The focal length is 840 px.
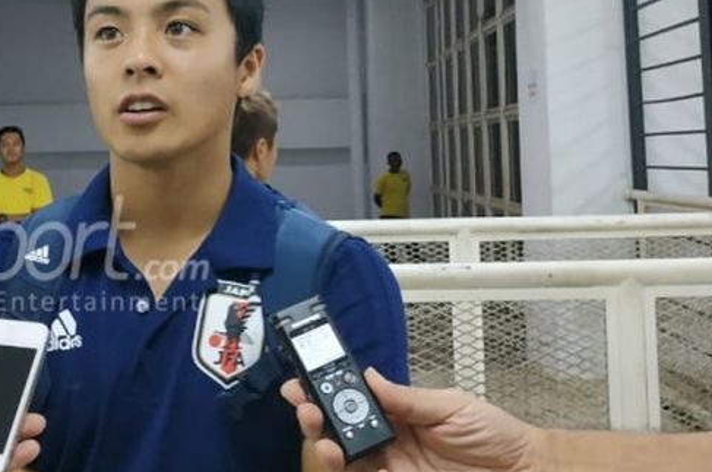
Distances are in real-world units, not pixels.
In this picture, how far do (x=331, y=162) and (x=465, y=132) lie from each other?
348 cm

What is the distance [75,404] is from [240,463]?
212 millimetres

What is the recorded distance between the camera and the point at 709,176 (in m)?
4.18

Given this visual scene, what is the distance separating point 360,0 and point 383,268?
376 inches

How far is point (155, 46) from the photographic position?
1002 millimetres

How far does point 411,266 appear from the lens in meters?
1.66

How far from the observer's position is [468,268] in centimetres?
167

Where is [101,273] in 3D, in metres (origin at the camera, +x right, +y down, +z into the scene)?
(-0.32, 0.05, 1.06)

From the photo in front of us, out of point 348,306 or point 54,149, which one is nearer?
point 348,306

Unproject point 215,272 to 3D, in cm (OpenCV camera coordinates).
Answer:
(-17, 4, 102)

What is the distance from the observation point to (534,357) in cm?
190

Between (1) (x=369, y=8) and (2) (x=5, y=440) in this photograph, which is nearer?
(2) (x=5, y=440)

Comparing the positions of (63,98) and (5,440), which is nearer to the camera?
(5,440)

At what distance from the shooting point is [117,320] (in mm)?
1013

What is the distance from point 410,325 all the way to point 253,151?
0.55 metres

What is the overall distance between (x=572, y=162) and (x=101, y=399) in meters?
3.90

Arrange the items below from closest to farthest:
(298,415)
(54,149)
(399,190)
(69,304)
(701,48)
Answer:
(298,415) < (69,304) < (701,48) < (399,190) < (54,149)

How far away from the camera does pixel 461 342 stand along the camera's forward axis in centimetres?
181

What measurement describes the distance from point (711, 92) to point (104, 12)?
3.52 m

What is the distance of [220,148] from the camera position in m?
1.09

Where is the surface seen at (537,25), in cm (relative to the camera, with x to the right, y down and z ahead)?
(101, -118, 470)

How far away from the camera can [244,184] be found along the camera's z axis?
113cm

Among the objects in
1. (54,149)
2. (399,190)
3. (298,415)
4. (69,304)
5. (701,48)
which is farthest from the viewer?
(54,149)
